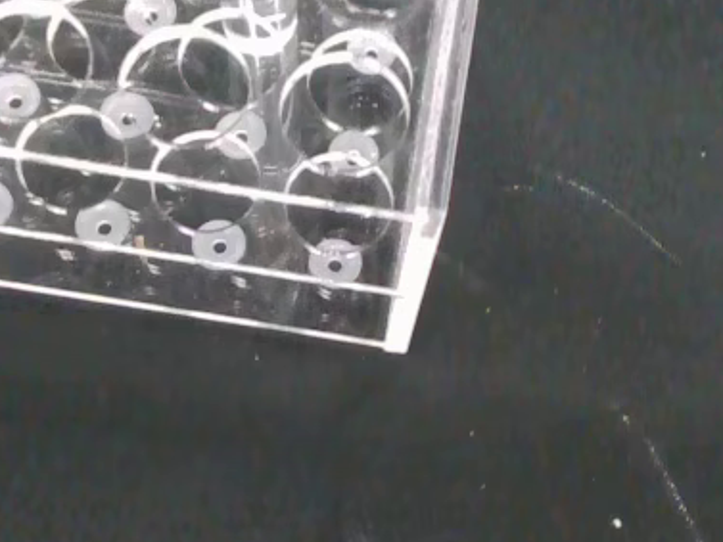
Prompt: depth of the point at (677, 437)
Give it in cm. Round it.
Response: 23 cm

Prompt: Tell me if the point at (704, 161) is nearer to the camera than 60 cm. True or false?
Response: True

Prompt: The point at (580, 368) — depth? Give it in cm. Round it.
Response: 24 cm

Prompt: At what distance from the camera does the point at (505, 504) appear? Give it in cm. Round it.
Response: 23 cm

Prompt: Please tell me the depth of the point at (390, 370) as seen from the camera. Give it in cm. Round it.
Response: 23 cm

Prompt: Estimate the distance from the camera to the point at (407, 341). Give it in cm. Round it.
Response: 23 cm

